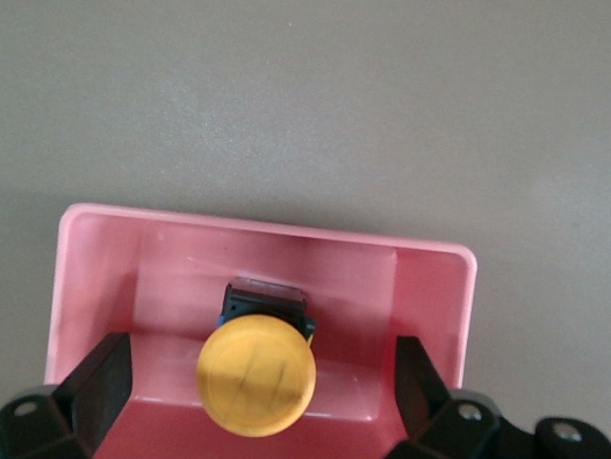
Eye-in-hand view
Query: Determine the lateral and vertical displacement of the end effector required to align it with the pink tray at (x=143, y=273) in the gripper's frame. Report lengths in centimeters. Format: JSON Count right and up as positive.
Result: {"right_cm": -6.4, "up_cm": 0.9}
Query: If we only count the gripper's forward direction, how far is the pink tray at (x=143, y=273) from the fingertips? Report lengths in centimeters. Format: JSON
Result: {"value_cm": 5.8}
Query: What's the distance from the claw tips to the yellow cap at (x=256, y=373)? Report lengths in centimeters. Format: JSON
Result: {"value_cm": 2.0}
